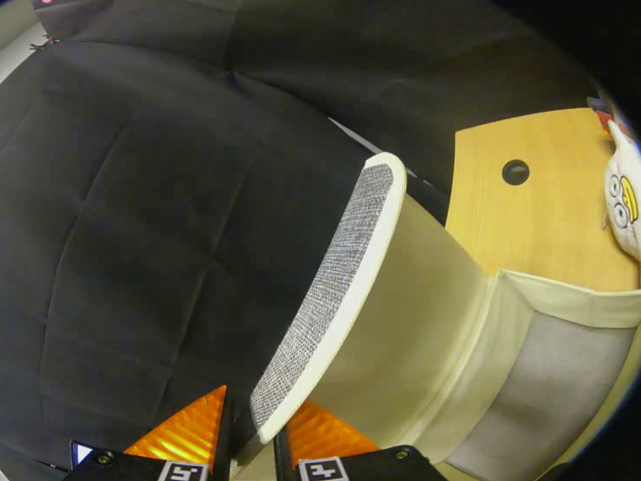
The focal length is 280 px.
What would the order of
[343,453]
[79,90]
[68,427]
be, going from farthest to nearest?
[79,90], [68,427], [343,453]

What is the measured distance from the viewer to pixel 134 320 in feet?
1.965

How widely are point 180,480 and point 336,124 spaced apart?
0.981m

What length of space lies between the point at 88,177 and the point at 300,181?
62.7 centimetres

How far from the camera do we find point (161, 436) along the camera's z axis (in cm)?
6.4

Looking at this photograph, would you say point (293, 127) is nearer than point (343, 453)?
No

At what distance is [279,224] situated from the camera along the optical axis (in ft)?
2.614

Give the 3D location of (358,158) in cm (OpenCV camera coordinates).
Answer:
(13.6, -30.9, 90.0)

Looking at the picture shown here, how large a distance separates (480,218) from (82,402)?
3.740 ft

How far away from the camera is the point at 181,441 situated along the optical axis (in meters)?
0.064

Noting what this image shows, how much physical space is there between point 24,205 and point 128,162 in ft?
1.189

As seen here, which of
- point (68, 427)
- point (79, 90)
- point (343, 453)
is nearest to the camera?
point (343, 453)

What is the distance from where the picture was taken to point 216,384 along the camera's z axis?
0.677 m

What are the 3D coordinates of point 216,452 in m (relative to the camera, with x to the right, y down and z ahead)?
(-0.028, 0.078, 0.061)

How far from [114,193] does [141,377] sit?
2.013 ft

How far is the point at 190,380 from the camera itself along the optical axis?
64.5 centimetres

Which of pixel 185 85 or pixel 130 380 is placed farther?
pixel 185 85

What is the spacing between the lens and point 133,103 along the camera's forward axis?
640mm

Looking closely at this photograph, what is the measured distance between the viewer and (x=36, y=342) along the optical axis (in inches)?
17.17

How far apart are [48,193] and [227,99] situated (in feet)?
2.046

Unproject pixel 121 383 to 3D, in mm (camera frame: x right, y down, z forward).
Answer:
(-539, 457, 546)

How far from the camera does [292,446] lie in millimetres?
73
